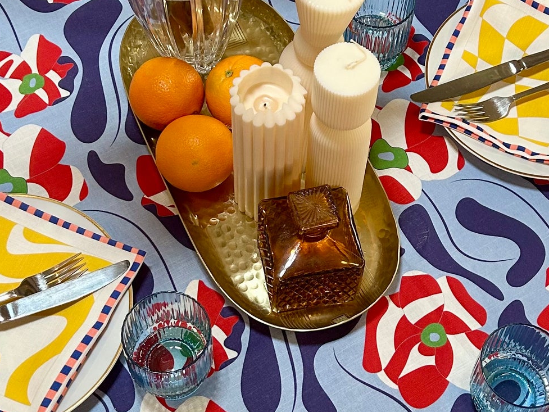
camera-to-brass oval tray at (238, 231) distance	1.5 meters
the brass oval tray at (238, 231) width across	0.2 meters
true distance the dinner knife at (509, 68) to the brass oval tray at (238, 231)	0.3 meters
